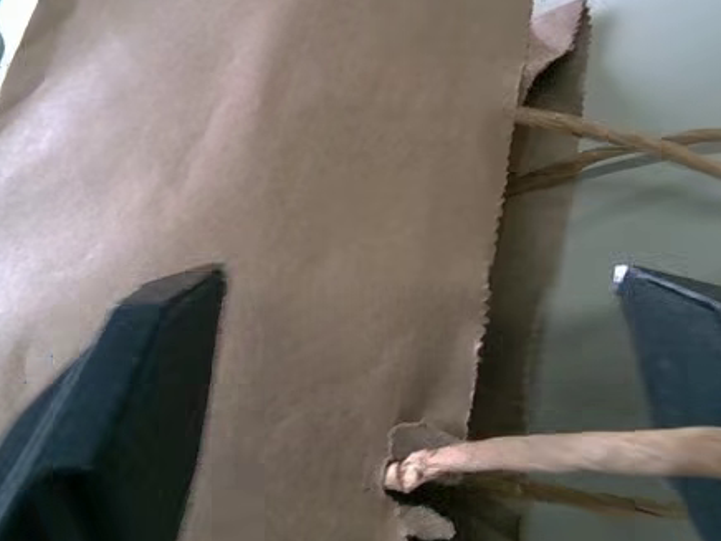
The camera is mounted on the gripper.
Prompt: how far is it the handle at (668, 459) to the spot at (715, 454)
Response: 5 millimetres

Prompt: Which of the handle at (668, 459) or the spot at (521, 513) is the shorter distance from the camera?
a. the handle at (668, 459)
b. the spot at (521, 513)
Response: a

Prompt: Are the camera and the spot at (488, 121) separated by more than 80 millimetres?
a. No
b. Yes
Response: b

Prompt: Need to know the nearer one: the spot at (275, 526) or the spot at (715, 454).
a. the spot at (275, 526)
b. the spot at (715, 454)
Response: b

